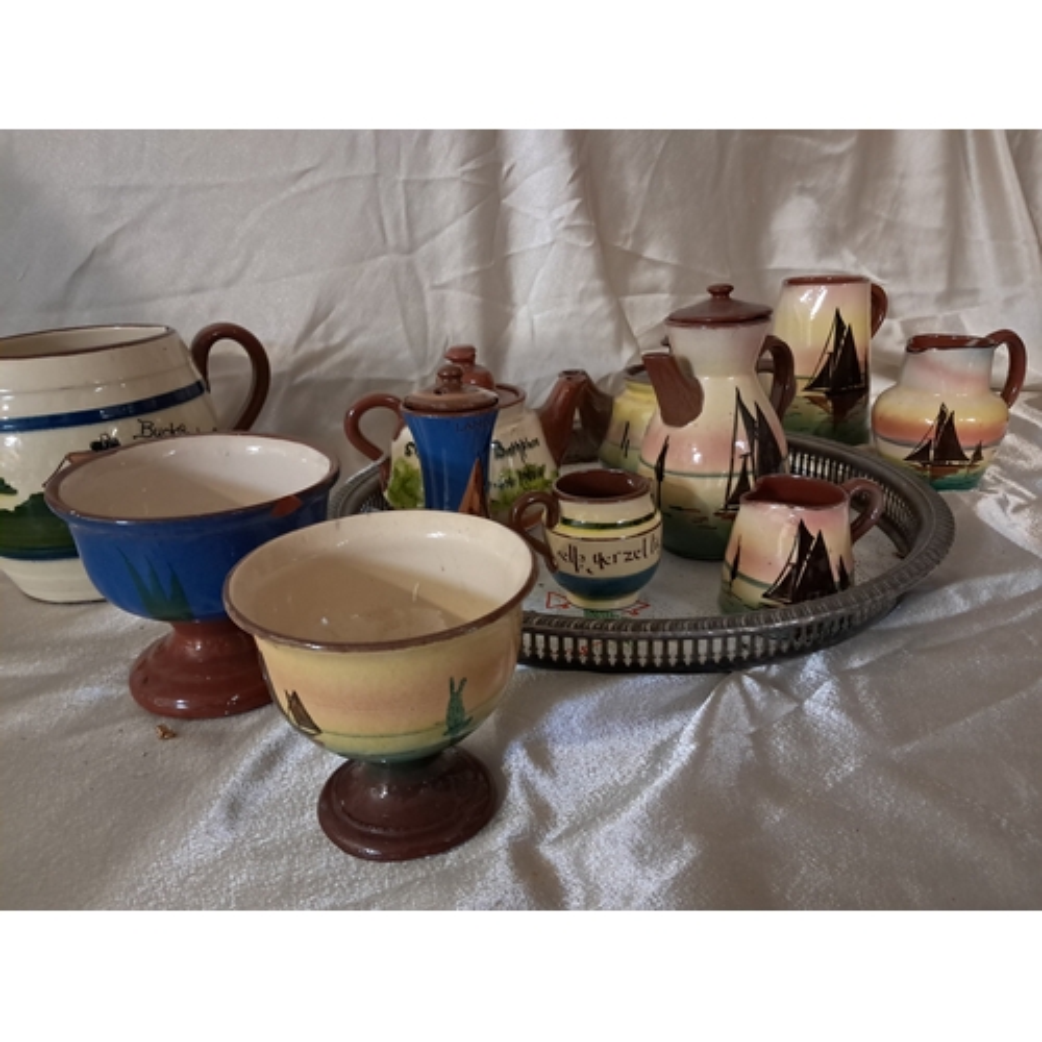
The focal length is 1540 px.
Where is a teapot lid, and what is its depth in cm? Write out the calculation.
Position in the image: (720, 309)
Opposite edges: (670, 315), (767, 307)
Size in pixels = √((767 − 670)² + (315 − 307)²) = 97 px
Physical size ≈ 5.0 cm
Depth = focal length × physical size / size in pixels = 1540 × 5.0 / 97 = 79.4 cm
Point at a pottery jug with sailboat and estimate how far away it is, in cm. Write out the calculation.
Position in the image: (713, 419)
Opposite edges: (692, 557), (732, 288)
Size in pixels = √((732 − 692)² + (557 − 288)²) = 272 px
Physical size ≈ 13.9 cm
Depth = focal length × physical size / size in pixels = 1540 × 13.9 / 272 = 78.7 cm
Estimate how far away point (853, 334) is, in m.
0.933
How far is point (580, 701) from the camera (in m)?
0.703
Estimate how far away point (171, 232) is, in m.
0.949
